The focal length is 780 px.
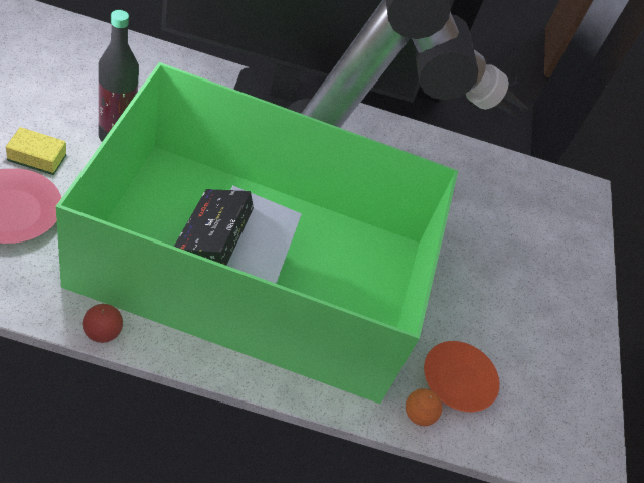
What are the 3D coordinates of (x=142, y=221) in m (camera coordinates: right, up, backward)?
(-0.346, 0.038, -1.507)

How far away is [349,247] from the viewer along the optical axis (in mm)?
1582

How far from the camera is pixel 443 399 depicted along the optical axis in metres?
1.385

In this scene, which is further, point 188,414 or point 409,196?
point 188,414

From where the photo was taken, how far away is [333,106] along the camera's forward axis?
1517 mm

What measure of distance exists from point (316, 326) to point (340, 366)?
108 millimetres

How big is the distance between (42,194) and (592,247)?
1.165 metres

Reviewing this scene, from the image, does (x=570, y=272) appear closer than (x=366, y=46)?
No

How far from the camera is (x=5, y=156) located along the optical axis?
1.538 metres

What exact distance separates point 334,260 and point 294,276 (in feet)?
0.314

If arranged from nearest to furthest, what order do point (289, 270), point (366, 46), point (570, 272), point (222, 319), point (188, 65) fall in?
point (222, 319), point (366, 46), point (289, 270), point (570, 272), point (188, 65)

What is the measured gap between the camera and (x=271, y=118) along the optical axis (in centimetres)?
149.4

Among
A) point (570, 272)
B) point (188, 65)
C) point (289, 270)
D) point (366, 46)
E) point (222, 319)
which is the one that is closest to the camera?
point (222, 319)

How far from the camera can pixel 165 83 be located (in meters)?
1.501

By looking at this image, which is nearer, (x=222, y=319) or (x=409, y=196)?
(x=222, y=319)

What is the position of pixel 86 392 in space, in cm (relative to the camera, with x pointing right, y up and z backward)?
(-63.8, -41.0, -211.5)

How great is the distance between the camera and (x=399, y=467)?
217.9cm

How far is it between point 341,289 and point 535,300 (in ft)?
1.356

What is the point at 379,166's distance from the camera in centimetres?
150.8

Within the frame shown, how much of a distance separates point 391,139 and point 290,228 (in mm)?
508

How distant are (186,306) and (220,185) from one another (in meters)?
0.368

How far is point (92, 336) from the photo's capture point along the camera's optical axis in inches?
51.02

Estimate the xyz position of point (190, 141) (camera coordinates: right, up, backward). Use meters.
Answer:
(-0.268, 0.205, -1.597)
